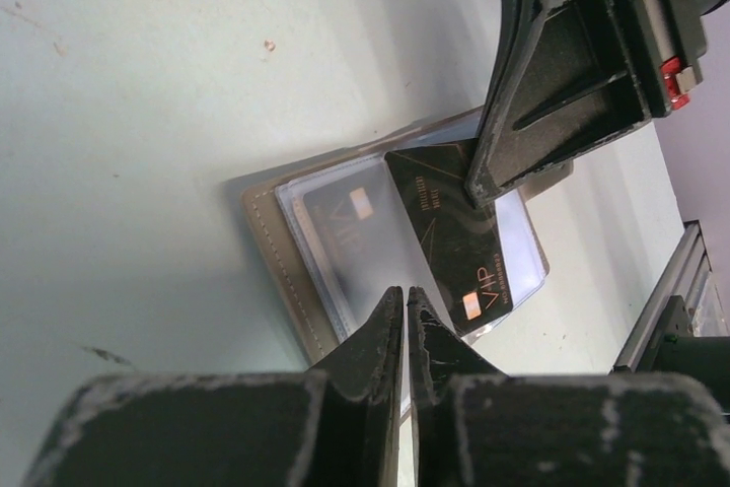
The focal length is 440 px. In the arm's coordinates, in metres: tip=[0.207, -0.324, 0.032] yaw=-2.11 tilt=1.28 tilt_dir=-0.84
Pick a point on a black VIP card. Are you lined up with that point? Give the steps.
Black VIP card: at (453, 225)
Spot straight below the gripper: (356, 305)
Gap right in the picture ≈ 0.042 m
Gap up in the picture ≈ 0.038 m
Picture right, in the arm's axes = (cos(yaw), sin(yaw)) = (cos(-2.11), sin(-2.11)) = (-0.513, -0.858)
Picture up, in the arm's axes = (-sin(yaw), cos(yaw)) = (0.858, -0.513)
Move = gap right * picture right + gap up * picture up = 0.042 * (-0.513, -0.858) + 0.038 * (0.858, -0.513) = (0.011, -0.056) m
New position = tip + move = (0.207, -0.324) + (0.011, -0.056) = (0.218, -0.380) m
Distance to move = sqrt(0.011^2 + (-0.056)^2) = 0.057 m
Lined up (within 0.02 m)? 0.057 >= 0.02, so no
